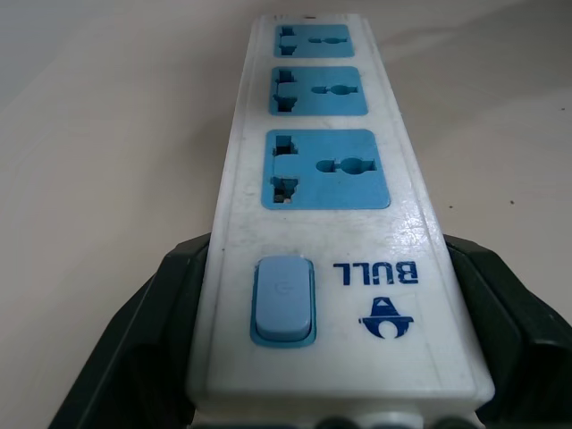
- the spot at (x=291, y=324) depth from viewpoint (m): 0.066
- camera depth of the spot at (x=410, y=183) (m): 0.093
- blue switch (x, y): (x=283, y=299)
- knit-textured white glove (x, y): Knit-textured white glove not found.
